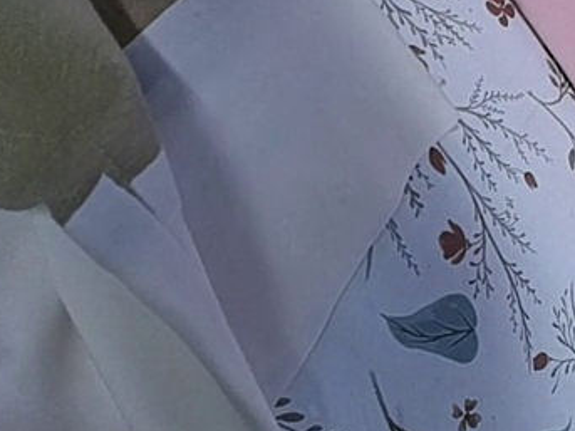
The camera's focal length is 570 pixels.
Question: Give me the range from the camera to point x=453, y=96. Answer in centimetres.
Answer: 17.1 centimetres

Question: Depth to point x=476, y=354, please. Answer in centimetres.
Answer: 15.3 centimetres

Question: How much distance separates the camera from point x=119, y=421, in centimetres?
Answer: 10.3 centimetres

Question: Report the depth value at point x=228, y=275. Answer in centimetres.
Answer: 12.2 centimetres

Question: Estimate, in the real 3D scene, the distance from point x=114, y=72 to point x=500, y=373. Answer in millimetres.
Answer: 133 millimetres

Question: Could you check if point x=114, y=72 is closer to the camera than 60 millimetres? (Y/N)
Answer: N

